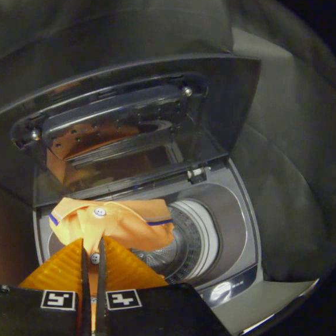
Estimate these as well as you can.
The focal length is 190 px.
Q1. Is it the case that point 54,170 is closer to the camera than the grey top-loading washing machine at 238,233? Reply YES or NO.
A1. YES.

Q2. Depth estimate for point 204,202, please. Round it. Reply in plain English.
A2. The range from the camera to point 204,202 is 34 cm.

Q3. Point 213,275 vs point 53,128: is the first one farther from the camera? Reply YES or NO.
A3. YES.

Q4. Say the depth of point 178,169. Round it. Reply in plain English.
A4. Along the camera's viewing axis, point 178,169 is 28 cm out.

Q5. Tell me the distance from the viewpoint to point 222,277. Round it. Reply in plain English.
A5. Seen from the camera, point 222,277 lies at a depth of 25 cm.

Q6. Tell me the distance between the camera and point 29,61. Round it. Reply in plain English.
A6. The distance between the lens and point 29,61 is 29 cm.

